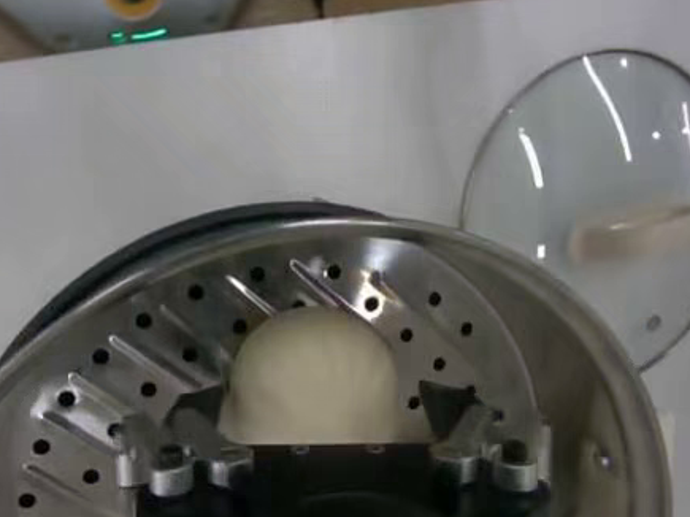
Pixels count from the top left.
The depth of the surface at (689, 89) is 489mm.
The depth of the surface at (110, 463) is 217mm.
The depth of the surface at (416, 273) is 251mm.
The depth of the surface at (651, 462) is 219mm.
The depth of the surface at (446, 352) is 264mm.
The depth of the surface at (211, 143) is 358mm.
